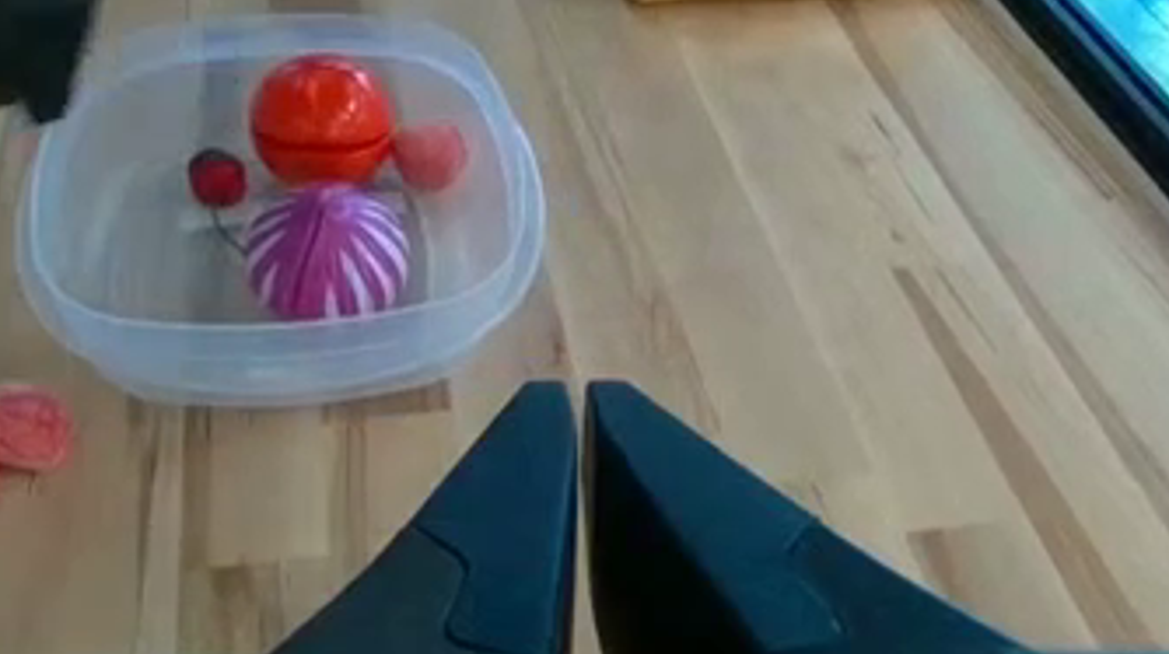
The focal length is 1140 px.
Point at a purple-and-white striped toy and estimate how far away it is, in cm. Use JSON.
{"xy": [330, 250], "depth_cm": 38.8}
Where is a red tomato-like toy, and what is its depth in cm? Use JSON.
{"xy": [327, 117], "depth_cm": 42.3}
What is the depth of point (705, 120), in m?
0.507
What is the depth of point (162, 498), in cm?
34.9
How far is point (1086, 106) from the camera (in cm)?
53.4
